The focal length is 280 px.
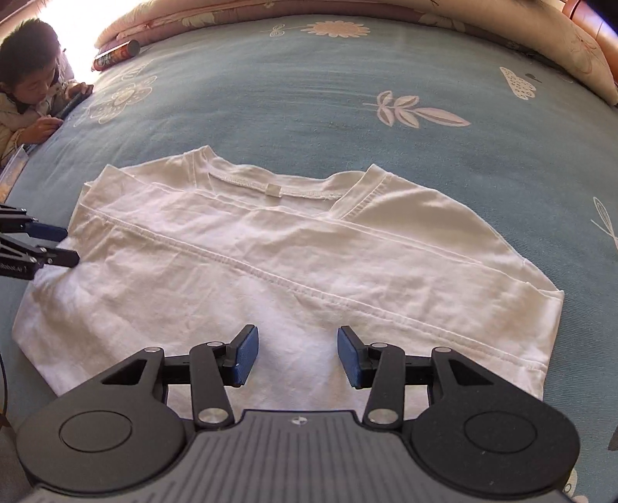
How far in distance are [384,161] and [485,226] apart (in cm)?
10.2

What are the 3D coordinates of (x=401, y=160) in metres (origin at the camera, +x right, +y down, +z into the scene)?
(0.090, -0.092, 0.227)

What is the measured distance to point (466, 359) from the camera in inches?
3.15

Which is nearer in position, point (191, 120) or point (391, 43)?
point (191, 120)

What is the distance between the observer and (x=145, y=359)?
0.080 m

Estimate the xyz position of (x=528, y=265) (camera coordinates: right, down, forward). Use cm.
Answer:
(16.9, 0.0, 16.0)

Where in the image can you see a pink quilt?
(347, 12)

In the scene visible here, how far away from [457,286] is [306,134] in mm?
194

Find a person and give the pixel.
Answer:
(27, 89)

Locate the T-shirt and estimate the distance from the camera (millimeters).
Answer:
[309, 247], 194 millimeters

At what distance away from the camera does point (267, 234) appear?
20.4 cm

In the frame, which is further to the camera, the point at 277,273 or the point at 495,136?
the point at 495,136

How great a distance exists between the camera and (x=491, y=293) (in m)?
0.154

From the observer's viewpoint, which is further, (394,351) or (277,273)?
(277,273)

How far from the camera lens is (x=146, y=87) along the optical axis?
0.415 m

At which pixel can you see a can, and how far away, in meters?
(115, 53), 0.588 meters

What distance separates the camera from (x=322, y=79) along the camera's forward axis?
0.314 meters

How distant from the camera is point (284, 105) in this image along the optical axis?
29.0 cm

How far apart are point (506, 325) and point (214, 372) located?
166 millimetres

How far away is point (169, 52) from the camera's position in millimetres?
535
